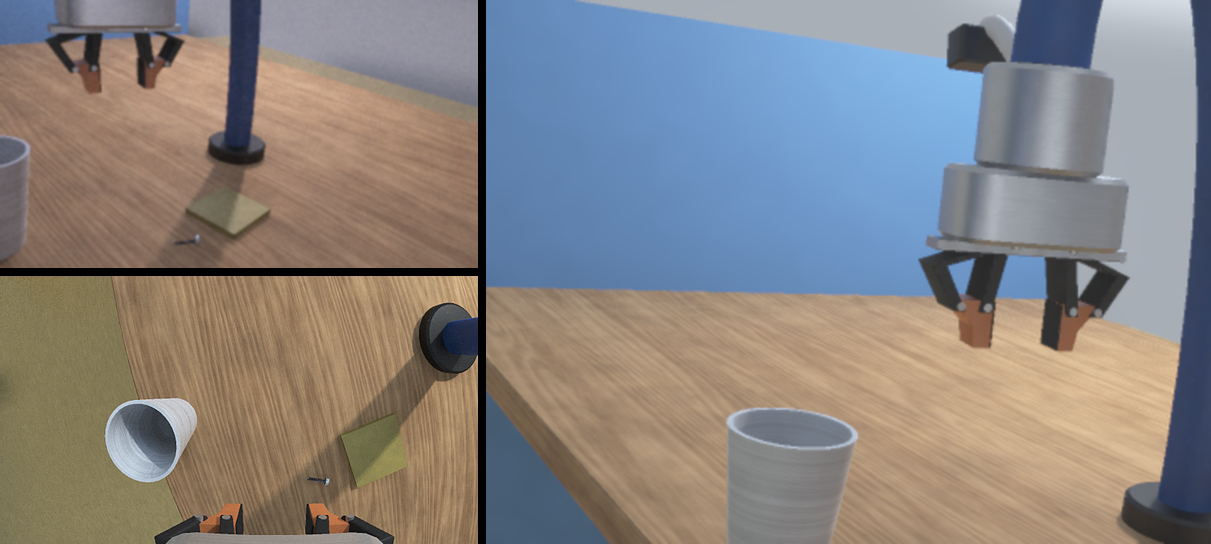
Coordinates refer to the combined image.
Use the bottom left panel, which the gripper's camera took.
I need the offset from my fingertips to the cup at pixel (149, 437) along my own left/right, up/down and forward/back axes. (Unit: inches) Roughly is fine. Answer: To get to the cup at pixel (149, 437): 5 inches to the left, 1 inch up and 5 inches forward.
What advance is still needed to bring the fingertips level with the bolt at pixel (324, 481)? (Unit: inches) Roughly is fine. Answer: Something like 6 inches.
Can you tell me the distance from the gripper's fingers to the tile at pixel (375, 450)? (Unit: inches) Roughly is fine. Answer: The gap is 8 inches.
Is the bolt at pixel (324, 481) sitting left or right of the fingertips? Answer: Right, judging by the image.
